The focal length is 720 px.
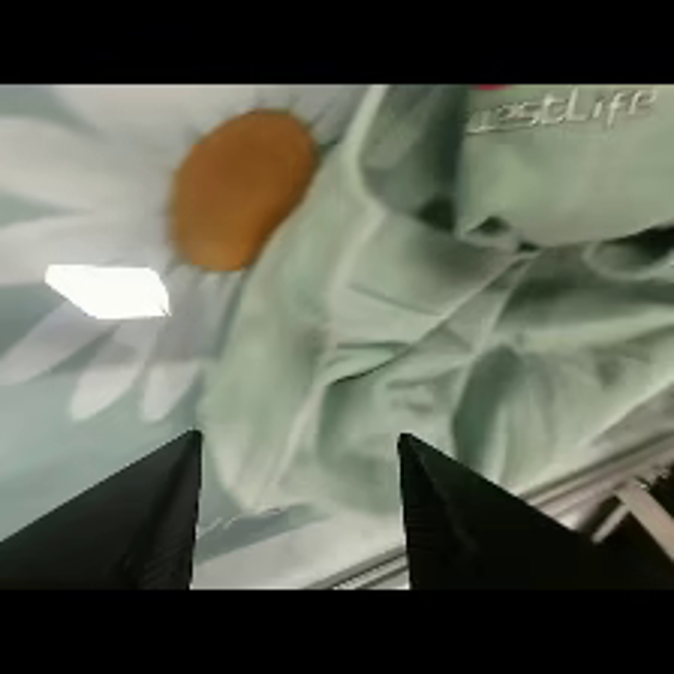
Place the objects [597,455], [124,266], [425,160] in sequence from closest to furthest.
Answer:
[124,266] → [425,160] → [597,455]

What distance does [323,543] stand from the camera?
0.29 m

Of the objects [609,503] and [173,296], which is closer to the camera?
[173,296]

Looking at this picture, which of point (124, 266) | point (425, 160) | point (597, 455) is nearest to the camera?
point (124, 266)

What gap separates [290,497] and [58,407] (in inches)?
3.74

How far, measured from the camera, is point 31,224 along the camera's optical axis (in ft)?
0.45

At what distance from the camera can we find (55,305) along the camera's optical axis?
0.497 feet

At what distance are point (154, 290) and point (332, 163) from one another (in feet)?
0.17

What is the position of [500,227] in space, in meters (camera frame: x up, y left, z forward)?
(0.027, -0.042, 0.163)

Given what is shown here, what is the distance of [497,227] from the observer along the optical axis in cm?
16.4

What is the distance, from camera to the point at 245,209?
0.551 ft

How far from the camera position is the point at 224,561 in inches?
9.99

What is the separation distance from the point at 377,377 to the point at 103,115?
125mm

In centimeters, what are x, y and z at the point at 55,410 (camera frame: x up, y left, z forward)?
(-1.4, 6.0, 16.8)

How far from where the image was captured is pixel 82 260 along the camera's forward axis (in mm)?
150

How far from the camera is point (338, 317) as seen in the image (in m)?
0.20

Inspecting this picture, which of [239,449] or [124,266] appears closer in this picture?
[124,266]

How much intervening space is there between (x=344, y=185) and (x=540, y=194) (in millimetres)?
50

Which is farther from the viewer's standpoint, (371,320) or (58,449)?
(371,320)

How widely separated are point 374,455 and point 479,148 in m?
0.13

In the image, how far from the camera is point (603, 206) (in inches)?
5.88

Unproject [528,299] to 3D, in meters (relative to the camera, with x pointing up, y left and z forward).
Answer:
(0.017, -0.076, 0.256)
